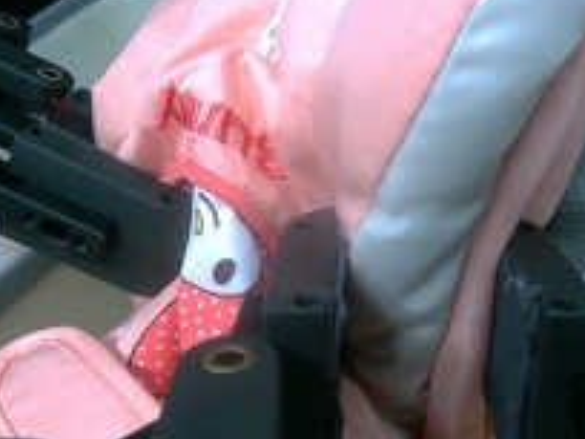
Question: The spot at pixel x=44, y=274 closer than 54 cm to the lens? (yes/no)
Answer: yes

Question: How far back from the lens is the spot at pixel x=574, y=110? I need it in centimetres.
Answer: ~9.0 cm

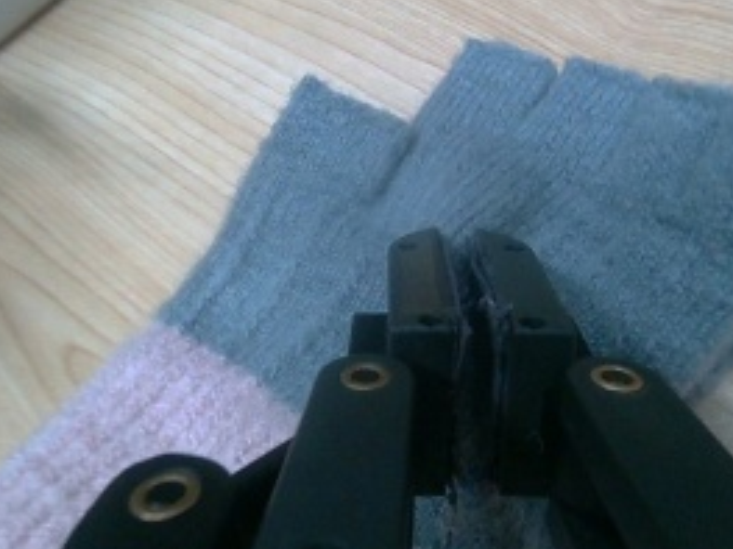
Question: The spot at pixel x=23, y=93 closer than 10 cm to the lens? (yes/no)
Answer: no

Question: How far back from the lens is the spot at pixel x=307, y=40? I need it in centimetres.
Answer: ~19.5 cm

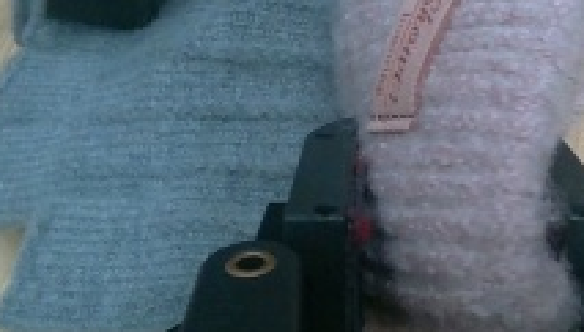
Question: The spot at pixel x=379, y=119 closer than 21 cm to the lens? (yes/no)
Answer: yes

Question: How far back from the lens is the spot at pixel x=530, y=283? I need it in centimetres.
Answer: ~7.4 cm

